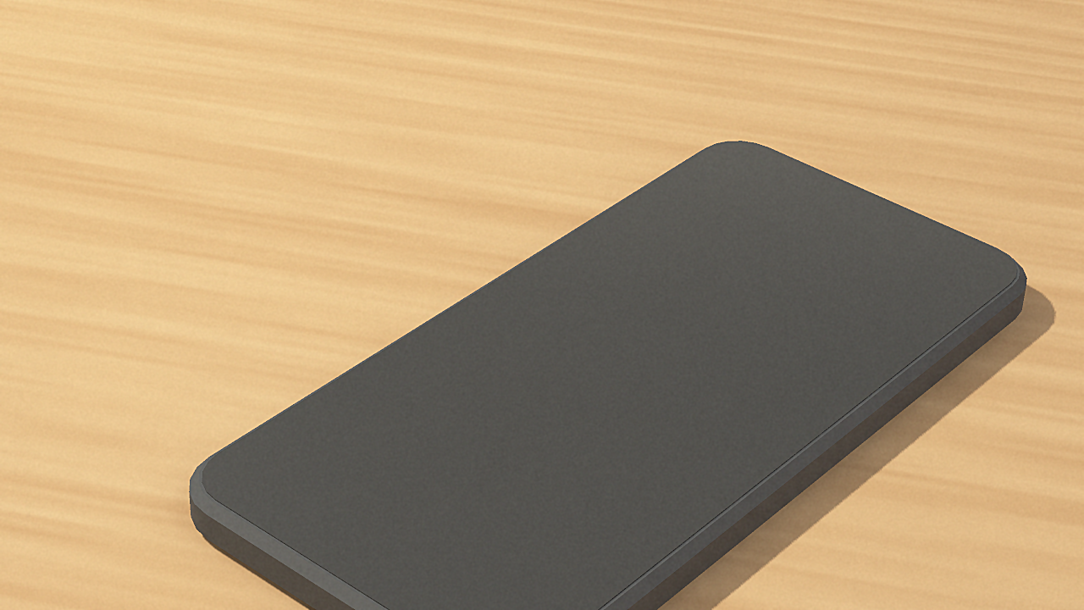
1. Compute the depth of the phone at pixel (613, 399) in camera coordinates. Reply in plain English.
0.377m, roughly.
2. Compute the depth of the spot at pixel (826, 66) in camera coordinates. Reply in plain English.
0.487m, roughly.
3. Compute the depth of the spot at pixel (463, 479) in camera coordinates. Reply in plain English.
0.360m, roughly.
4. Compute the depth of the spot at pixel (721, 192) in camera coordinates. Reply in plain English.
0.430m, roughly.
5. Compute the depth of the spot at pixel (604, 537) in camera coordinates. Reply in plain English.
0.350m, roughly.
